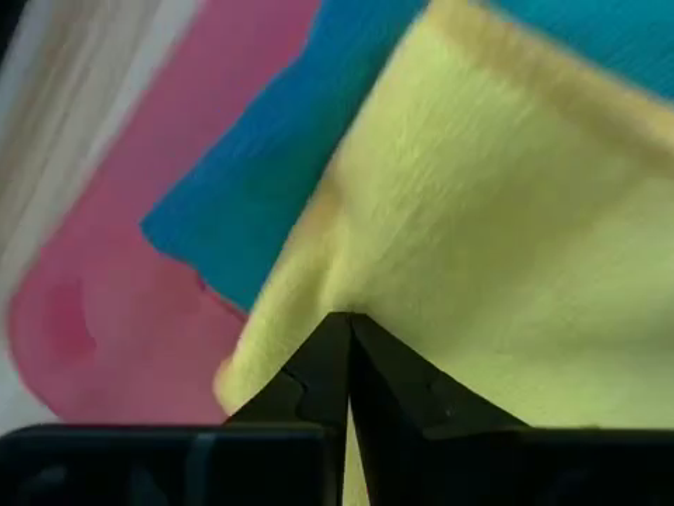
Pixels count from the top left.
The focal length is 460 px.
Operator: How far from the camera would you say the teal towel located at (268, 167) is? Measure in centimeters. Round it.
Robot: 14 cm
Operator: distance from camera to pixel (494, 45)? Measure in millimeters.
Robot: 108 mm
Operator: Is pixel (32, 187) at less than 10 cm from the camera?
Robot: no
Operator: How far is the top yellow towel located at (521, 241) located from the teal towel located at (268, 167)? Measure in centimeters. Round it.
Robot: 7 cm
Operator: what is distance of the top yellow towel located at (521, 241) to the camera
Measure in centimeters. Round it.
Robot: 12 cm
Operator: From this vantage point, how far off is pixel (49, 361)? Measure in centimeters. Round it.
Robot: 17 cm
